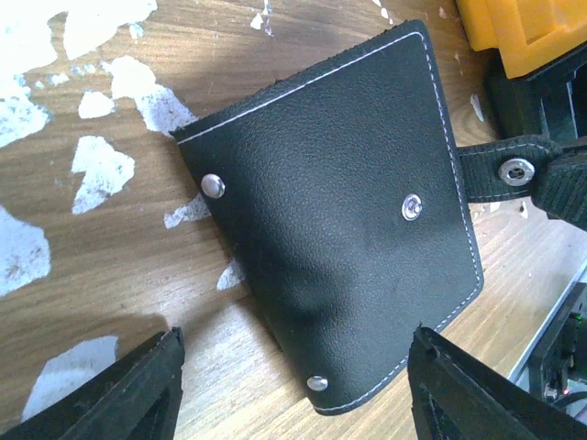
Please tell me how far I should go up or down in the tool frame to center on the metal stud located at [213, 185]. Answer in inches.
In gripper coordinates, the vertical correction needed to align with the metal stud located at [213, 185] is 1.6 inches up.
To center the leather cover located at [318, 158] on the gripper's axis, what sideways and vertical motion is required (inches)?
To center the leather cover located at [318, 158] on the tool axis, the gripper moves 0.3 inches right and 1.8 inches up.
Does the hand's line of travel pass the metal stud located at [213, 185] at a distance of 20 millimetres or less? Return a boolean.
false
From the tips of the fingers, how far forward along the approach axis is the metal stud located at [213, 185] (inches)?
The gripper's remaining advance to be level with the metal stud located at [213, 185] is 0.6 inches.
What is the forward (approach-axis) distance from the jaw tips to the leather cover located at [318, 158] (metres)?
The approach depth from the fingertips to the leather cover located at [318, 158] is about 0.024 metres.
